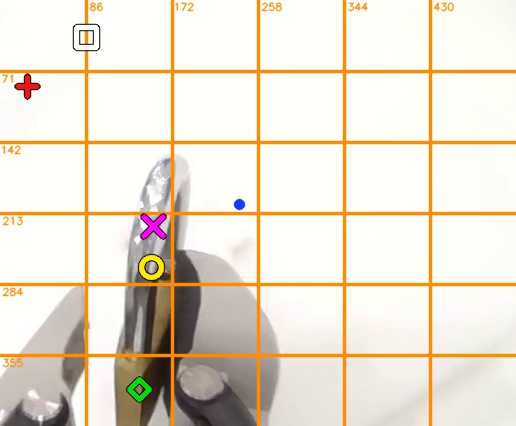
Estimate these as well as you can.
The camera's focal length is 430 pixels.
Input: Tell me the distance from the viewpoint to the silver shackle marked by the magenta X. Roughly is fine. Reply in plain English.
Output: That's 10 cm.
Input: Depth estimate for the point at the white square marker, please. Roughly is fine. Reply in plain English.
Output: 27 cm or so.
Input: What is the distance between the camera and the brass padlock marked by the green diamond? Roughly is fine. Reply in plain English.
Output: Roughly 9 cm from the viewpoint.
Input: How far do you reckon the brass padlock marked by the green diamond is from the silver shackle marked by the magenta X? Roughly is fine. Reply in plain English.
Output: roughly 4 cm
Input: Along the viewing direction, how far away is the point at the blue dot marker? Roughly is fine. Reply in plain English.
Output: That's 19 cm.
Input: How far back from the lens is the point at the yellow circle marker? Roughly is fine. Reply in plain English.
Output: That's 9 cm.
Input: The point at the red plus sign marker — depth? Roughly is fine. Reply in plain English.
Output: 27 cm, roughly.
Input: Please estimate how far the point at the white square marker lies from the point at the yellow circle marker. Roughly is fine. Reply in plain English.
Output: It's about 23 cm.
